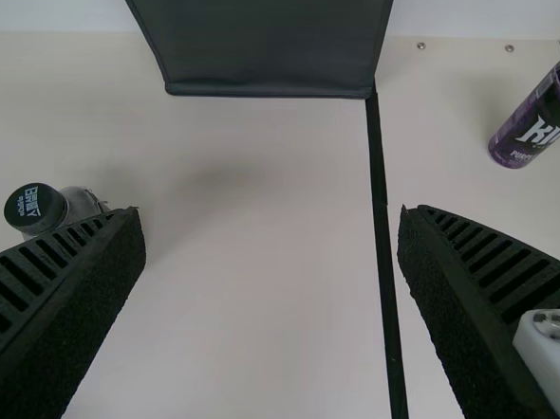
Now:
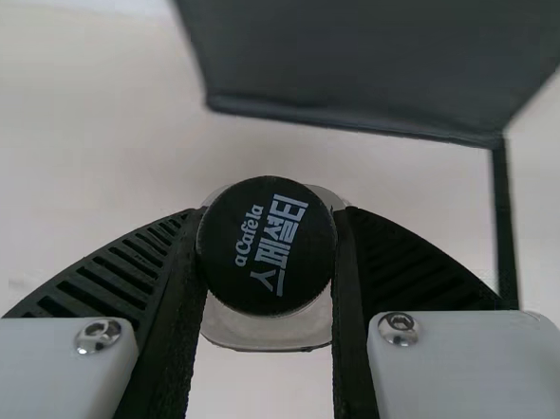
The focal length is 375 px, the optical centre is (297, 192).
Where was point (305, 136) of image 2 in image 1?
[241, 104]
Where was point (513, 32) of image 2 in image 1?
[347, 19]
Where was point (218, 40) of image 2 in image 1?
[173, 42]
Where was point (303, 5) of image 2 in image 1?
[221, 15]
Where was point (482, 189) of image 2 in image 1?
[363, 125]
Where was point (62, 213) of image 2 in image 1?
[77, 172]
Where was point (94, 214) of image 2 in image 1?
[100, 170]
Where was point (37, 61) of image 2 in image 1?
[42, 73]
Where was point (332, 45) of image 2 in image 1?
[245, 38]
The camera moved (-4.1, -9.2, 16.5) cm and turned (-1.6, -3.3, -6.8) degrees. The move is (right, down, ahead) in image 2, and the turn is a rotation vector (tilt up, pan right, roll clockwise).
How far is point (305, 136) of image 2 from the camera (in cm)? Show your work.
In image 1: (241, 104)
Lens distortion: small
Without the rotation = (241, 104) rotated by (1.6, 3.3, 6.8) degrees = (274, 89)
Parallax in y = 89 - 136 = -47 px
Pixels from centre = 89 - 192 = -103 px
Depth = (focal length · move down - pixels from centre · move ahead) / parallax = (375 · (-9.2) - (-103) · 16.5) / (-47) = (-3450 - (-1699.5)) / (-47) = -1750.5 / (-47) = 37.2 cm
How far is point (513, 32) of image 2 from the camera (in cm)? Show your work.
In image 1: (347, 19)
Lens distortion: small
Without the rotation = (347, 19) rotated by (1.6, 3.3, 6.8) degrees = (391, 13)
Parallax in x = 391 - 513 = -122 px
Pixels from centre = 391 - 297 = 94 px
Depth = (focal length · move right - pixels from centre · move ahead) / parallax = (375 · (-4.1) - 94 · 16.5) / (-122) = (-1537.5 - 1551) / (-122) = -3088.5 / (-122) = 25.3 cm
